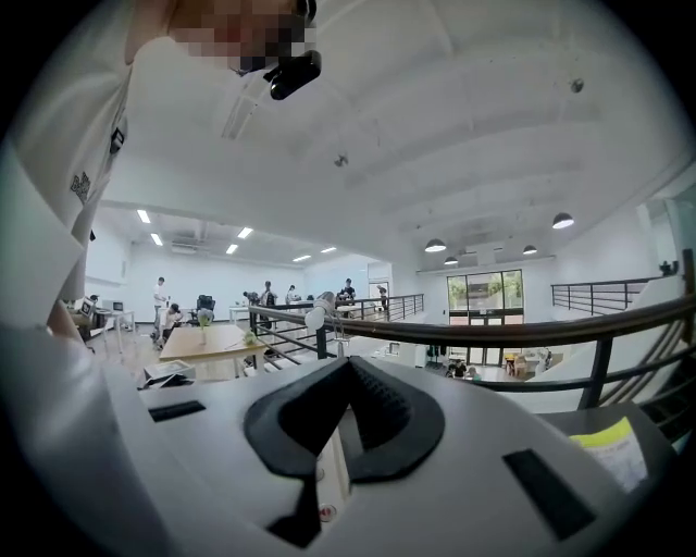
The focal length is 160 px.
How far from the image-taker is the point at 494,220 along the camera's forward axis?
4178 millimetres

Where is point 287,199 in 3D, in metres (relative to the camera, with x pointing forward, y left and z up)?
(2.709, 1.108, 1.376)

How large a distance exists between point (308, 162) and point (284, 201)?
988 mm

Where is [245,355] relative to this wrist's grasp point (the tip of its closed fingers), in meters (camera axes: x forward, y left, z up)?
(1.005, 0.823, -0.582)

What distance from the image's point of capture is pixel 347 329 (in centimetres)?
87.9

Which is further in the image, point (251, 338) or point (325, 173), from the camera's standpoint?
point (325, 173)

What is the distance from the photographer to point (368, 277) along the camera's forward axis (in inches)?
251.04

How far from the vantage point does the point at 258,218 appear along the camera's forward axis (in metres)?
2.39

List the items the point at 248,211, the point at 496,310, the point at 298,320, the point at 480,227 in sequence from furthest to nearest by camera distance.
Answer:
the point at 496,310
the point at 480,227
the point at 248,211
the point at 298,320

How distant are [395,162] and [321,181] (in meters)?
1.57

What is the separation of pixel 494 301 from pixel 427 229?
14.471ft

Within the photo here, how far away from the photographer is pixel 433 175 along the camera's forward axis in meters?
3.11

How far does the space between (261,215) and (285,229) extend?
0.47 meters

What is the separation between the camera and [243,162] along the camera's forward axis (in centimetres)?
203.5

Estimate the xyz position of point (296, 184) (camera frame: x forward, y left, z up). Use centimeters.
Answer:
(278.5, 99.3, 172.4)

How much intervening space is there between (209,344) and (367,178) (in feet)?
13.00

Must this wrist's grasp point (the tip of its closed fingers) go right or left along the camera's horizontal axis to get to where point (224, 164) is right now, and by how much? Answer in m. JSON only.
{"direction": "left", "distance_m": 1.872}

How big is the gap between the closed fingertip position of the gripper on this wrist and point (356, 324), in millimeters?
773

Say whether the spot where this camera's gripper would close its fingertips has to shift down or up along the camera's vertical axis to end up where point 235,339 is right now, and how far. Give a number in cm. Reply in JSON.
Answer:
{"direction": "down", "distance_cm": 54.9}

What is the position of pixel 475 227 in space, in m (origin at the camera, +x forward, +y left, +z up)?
(4.779, -4.416, 1.671)

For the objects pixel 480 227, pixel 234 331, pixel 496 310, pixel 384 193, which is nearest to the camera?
pixel 234 331

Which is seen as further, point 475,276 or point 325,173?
point 475,276

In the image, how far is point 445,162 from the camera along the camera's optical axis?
2.71m

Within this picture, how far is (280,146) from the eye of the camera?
2.35m

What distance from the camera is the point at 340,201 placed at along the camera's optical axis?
3592mm

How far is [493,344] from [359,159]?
3.50m
